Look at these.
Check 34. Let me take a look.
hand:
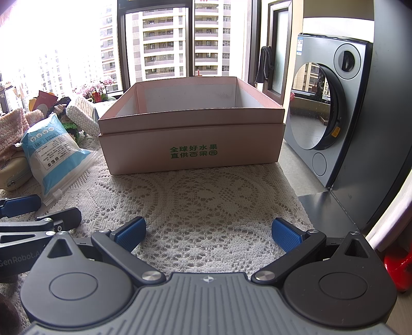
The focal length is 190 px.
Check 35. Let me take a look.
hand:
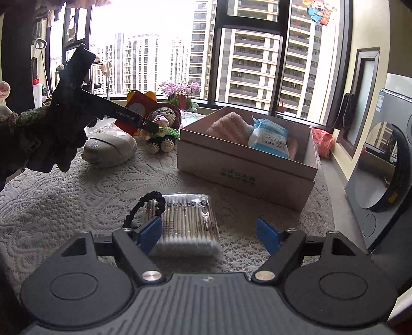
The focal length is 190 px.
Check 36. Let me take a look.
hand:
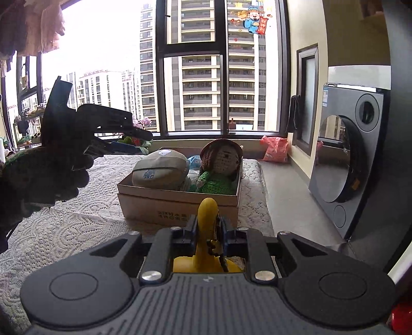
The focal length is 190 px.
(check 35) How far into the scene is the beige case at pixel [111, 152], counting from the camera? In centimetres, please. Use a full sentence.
The photo places the beige case at pixel [111, 152] at a depth of 29 cm.

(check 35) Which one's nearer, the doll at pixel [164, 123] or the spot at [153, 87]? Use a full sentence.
From the camera's viewpoint, the closer of the doll at pixel [164, 123] and the spot at [153, 87] is the doll at pixel [164, 123].

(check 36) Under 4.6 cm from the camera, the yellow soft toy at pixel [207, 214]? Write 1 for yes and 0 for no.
0

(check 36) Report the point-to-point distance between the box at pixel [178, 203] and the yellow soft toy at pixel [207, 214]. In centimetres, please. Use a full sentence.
Going straight from the box at pixel [178, 203] to the yellow soft toy at pixel [207, 214] covers 17 cm.

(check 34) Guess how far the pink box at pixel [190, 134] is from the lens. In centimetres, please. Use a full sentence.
The depth of the pink box at pixel [190, 134] is 19 cm.

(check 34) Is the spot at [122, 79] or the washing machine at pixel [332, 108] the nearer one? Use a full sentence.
Checking the spot at [122, 79] against the washing machine at pixel [332, 108], the one with less depth is the washing machine at pixel [332, 108].

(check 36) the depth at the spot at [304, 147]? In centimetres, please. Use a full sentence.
The estimated depth of the spot at [304, 147] from the camera is 155 cm.

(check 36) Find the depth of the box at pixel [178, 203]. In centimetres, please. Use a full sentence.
The camera's distance to the box at pixel [178, 203] comes out to 28 cm.

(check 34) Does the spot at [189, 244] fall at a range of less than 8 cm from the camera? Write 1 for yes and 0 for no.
0

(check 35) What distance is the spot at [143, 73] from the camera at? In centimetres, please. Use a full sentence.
The depth of the spot at [143, 73] is 207 cm.

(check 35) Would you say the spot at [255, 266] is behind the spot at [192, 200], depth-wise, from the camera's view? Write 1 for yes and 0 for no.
0

